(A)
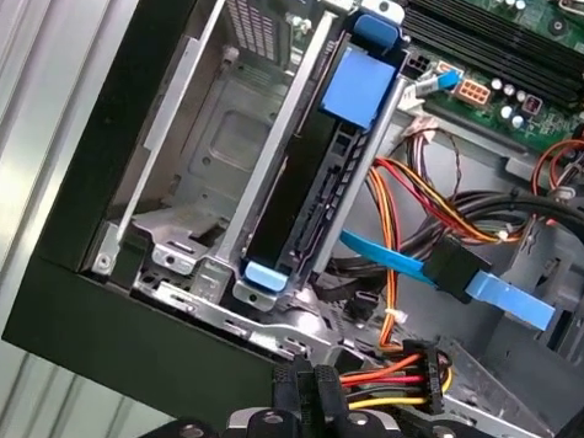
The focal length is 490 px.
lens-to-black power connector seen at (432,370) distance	17.4 centimeters
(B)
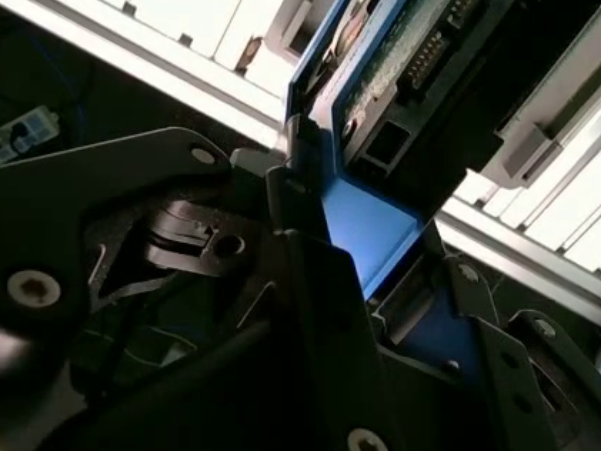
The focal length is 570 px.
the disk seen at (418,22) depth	12.5 centimeters
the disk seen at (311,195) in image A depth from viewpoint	19.4 centimeters
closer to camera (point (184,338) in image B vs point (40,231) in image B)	point (40,231) in image B
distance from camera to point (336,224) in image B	12.8 centimeters
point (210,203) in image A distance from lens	34.2 centimeters
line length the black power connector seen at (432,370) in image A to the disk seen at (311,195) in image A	7.8 centimeters
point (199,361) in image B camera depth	7.6 centimeters
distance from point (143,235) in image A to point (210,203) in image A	15.5 centimeters
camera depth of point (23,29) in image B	117.2 centimeters
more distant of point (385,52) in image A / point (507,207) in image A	point (507,207) in image A
